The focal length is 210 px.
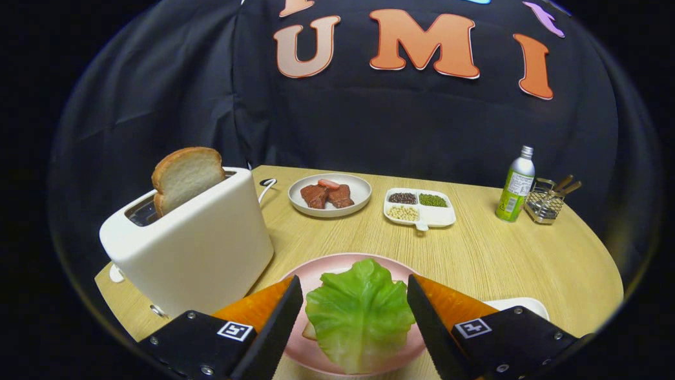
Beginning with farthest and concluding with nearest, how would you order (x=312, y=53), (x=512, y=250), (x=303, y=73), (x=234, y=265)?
(x=303, y=73) → (x=312, y=53) → (x=512, y=250) → (x=234, y=265)

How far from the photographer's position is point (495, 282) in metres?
0.231

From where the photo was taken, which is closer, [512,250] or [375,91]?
[512,250]

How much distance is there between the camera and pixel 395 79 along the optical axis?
623 mm

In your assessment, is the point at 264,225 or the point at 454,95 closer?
the point at 264,225

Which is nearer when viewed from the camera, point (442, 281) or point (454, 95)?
point (442, 281)

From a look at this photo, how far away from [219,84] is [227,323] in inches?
41.95

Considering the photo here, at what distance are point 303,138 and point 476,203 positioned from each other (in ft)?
2.414

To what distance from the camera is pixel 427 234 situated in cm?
38.3

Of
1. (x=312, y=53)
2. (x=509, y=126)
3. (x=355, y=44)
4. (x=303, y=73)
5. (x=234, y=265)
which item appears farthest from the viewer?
(x=303, y=73)

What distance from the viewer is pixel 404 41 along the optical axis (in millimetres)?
528

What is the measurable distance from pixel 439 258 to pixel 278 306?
0.303 metres

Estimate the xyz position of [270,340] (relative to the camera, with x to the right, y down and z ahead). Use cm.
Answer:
(-3.3, 7.9, 7.0)

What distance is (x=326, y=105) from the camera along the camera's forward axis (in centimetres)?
77.9

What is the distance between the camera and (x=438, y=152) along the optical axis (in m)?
0.685

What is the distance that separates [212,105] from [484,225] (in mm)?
1120

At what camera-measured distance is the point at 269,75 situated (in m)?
0.818

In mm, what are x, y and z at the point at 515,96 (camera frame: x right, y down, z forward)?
(598, -378, 457)

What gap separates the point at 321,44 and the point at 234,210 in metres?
0.811

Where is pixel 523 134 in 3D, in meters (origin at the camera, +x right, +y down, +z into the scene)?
(0.650, -0.236, 0.506)

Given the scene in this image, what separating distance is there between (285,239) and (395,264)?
0.212 metres

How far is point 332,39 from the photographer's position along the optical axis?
621 mm

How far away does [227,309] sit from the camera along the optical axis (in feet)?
0.286
